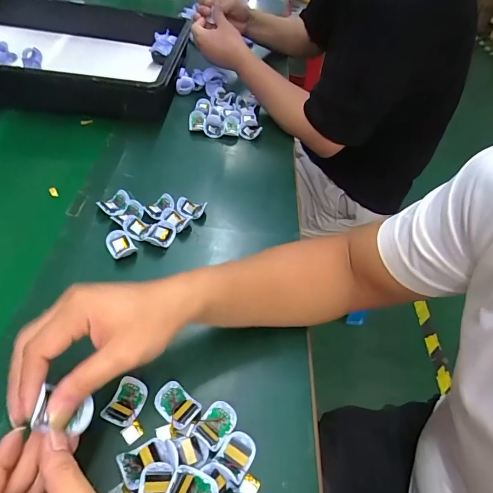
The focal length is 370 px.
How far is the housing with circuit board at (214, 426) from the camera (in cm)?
34.5
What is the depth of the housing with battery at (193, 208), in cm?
53.9
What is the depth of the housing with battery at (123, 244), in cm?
48.1
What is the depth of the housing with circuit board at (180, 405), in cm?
35.3
